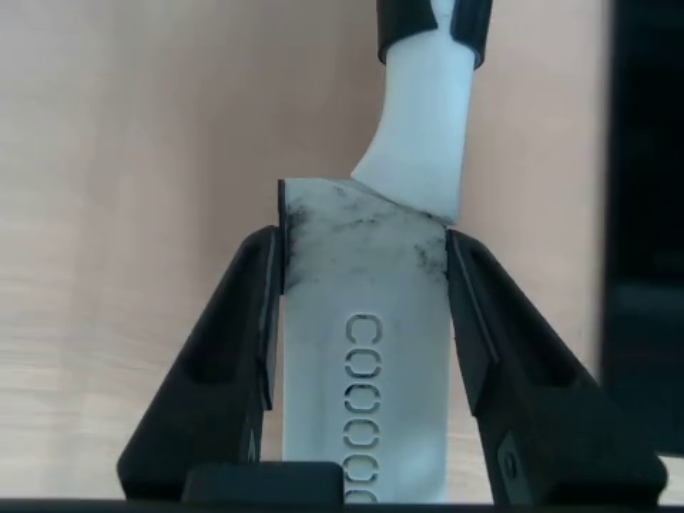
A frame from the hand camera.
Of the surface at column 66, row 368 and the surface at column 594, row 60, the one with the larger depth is the surface at column 594, row 60.
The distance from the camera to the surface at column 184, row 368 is eight centimetres.
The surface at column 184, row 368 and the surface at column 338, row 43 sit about fifteen centimetres from each other.
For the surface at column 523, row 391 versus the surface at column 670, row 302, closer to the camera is the surface at column 523, row 391.
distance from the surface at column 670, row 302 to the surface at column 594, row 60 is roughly ten centimetres
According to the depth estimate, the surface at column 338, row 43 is nineteen centimetres from the camera.
